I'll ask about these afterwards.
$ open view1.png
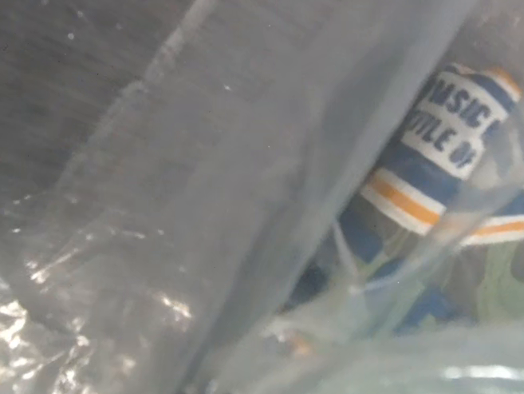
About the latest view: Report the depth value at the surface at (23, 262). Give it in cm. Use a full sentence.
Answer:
The camera sees the surface at (23, 262) at a depth of 11.5 centimeters.
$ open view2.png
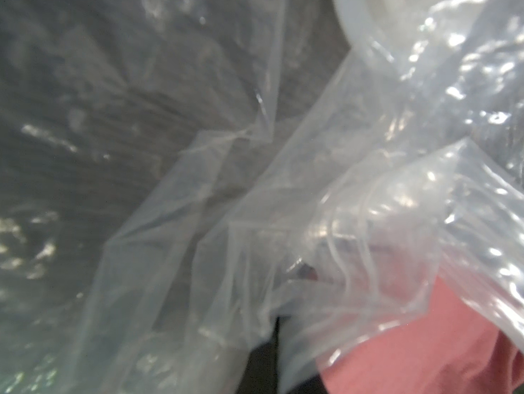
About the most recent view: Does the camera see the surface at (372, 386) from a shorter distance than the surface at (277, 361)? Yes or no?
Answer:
No
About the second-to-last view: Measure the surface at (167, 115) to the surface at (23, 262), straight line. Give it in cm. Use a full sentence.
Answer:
Measured in 3D, the distance from the surface at (167, 115) to the surface at (23, 262) is 4.5 centimeters.
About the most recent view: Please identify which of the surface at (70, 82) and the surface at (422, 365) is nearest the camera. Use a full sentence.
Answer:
Weighing the surface at (70, 82) against the surface at (422, 365) for camera distance, the nearer is the surface at (70, 82).
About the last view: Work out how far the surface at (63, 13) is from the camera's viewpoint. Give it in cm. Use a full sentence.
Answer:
The surface at (63, 13) is at a depth of 4.5 centimeters.
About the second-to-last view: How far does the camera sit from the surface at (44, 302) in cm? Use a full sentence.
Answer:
Along the camera's viewing axis, the surface at (44, 302) is 12.2 centimeters out.
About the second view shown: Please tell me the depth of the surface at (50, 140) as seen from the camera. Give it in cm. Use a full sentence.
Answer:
From the lens, the surface at (50, 140) is about 5.1 centimeters away.
